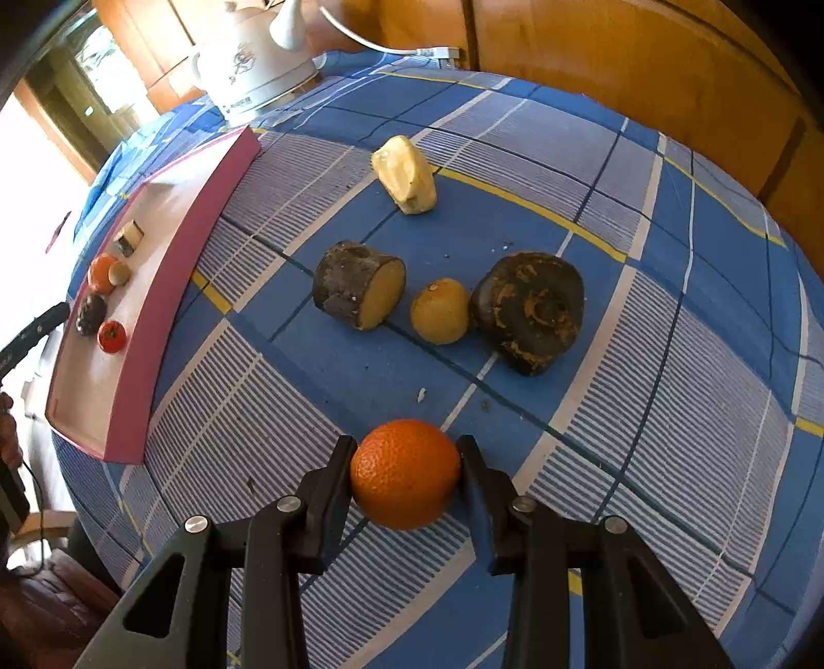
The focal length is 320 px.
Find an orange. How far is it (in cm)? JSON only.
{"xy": [405, 470], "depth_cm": 9.1}
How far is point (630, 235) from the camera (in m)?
0.14
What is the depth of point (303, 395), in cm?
14.1
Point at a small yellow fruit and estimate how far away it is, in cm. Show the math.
Position in the image: (439, 314)
Edges: (440, 279), (440, 344)
Span in pixels = 344 - 279 = 65 px
True span ≈ 2.7 cm
Depth = focal length × true span / span in pixels = 320 × 2.7 / 65 = 13.3 cm
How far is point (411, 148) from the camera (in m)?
0.15
